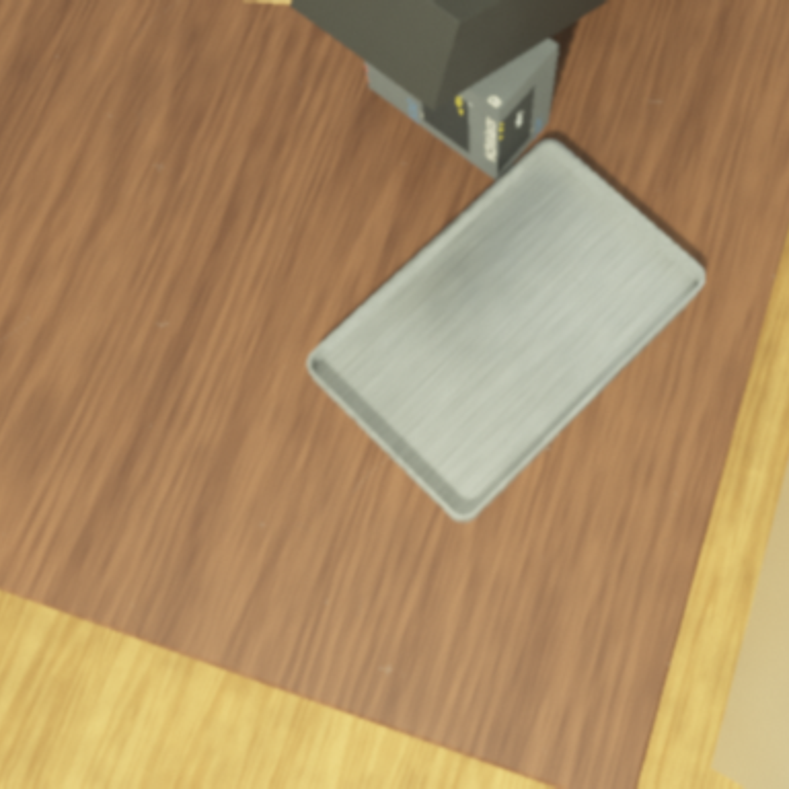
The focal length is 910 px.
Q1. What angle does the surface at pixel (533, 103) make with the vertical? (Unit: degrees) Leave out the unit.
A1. 0

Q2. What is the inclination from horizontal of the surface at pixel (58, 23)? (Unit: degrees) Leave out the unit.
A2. 0

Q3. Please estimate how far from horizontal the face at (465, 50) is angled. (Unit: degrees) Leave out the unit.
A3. 90

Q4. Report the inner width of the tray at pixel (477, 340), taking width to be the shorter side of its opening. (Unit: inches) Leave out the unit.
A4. 3.7

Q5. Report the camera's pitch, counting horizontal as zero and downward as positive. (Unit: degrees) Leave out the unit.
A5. 74

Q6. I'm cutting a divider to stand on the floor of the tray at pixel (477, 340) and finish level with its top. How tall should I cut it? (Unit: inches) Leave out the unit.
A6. 0.4

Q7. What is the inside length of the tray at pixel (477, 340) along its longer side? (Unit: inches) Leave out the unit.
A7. 5.8

